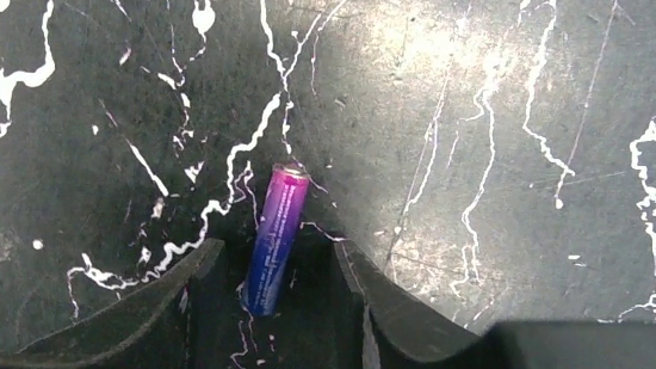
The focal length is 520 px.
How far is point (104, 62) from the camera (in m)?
0.140
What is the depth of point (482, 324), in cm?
15.9
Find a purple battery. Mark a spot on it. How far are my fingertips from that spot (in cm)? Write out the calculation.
Where the fingertips would meet: pixel (275, 251), depth ≈ 14.9 cm
Purple battery: pixel (289, 184), depth ≈ 13.9 cm
Ahead = object depth - fingertip depth = 13.9 - 14.9 = -1.0 cm
Right of the fingertips ≈ 0.4 cm
Down from the fingertips ≈ -1.9 cm
Total distance = √(ahead² + right² + down²) = √((-1.0)² + 0.4² + (-1.9)²) = 2.2 cm
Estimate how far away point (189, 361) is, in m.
0.103
